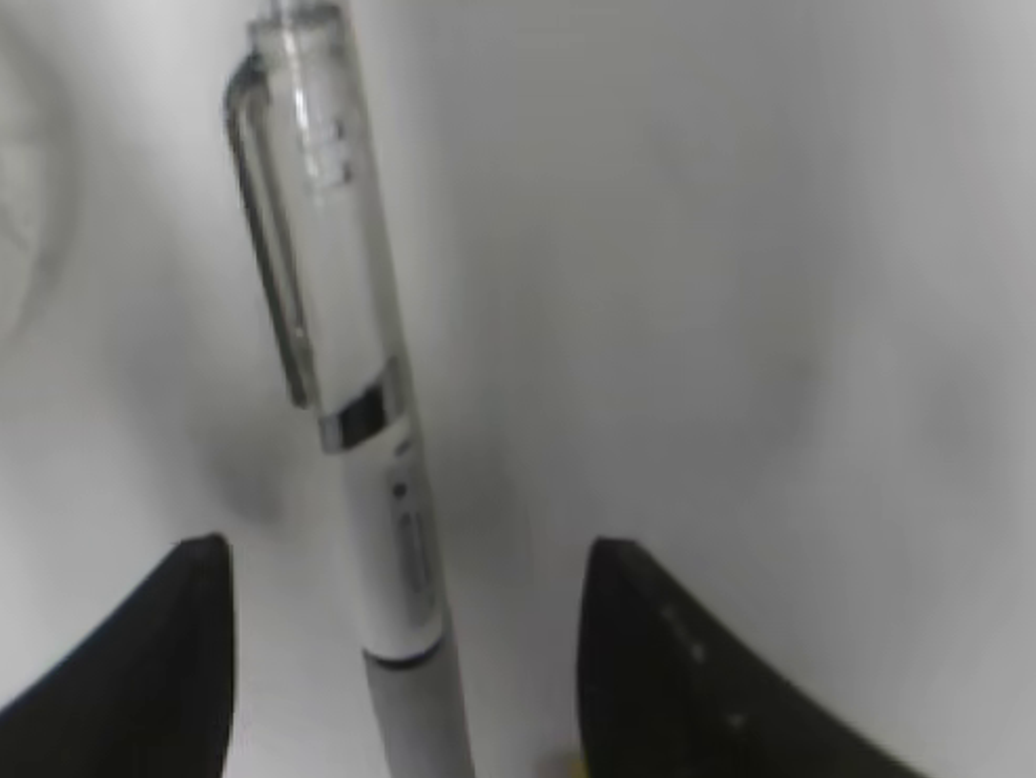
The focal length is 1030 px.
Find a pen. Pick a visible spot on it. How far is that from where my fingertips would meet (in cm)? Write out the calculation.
Where the fingertips would meet: at (402, 611), depth ≈ 12.0 cm
Pen: at (295, 114), depth ≈ 11.7 cm
Ahead = object depth - fingertip depth = 11.7 - 12.0 = -0.3 cm
Right of the fingertips ≈ -1.2 cm
Down from the fingertips ≈ -5.7 cm
Straight-line distance = √(ahead² + right² + down²) = √((-0.3)² + (-1.2)² + (-5.7)²) = 5.8 cm
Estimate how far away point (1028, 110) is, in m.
0.12
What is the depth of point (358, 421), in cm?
13.1
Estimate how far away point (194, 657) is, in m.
0.10
